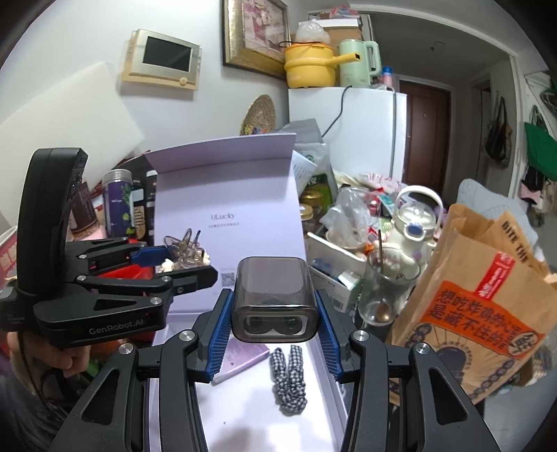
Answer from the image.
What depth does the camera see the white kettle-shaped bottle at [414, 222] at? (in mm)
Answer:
The range from the camera to the white kettle-shaped bottle at [414, 222] is 305 mm.
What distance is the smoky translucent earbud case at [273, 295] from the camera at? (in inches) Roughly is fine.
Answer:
In this image, the depth of the smoky translucent earbud case at [273, 295] is roughly 4 in.
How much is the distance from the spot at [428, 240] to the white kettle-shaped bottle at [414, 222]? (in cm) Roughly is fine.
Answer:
From the spot at [428, 240] to the white kettle-shaped bottle at [414, 222] it is 4 cm.
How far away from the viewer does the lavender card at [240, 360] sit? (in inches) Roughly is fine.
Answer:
Relative to the camera, the lavender card at [240, 360] sits at a depth of 10 in.
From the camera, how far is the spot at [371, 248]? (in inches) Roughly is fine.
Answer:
The spot at [371, 248] is at a depth of 15 in.
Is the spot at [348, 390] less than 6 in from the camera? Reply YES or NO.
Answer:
NO
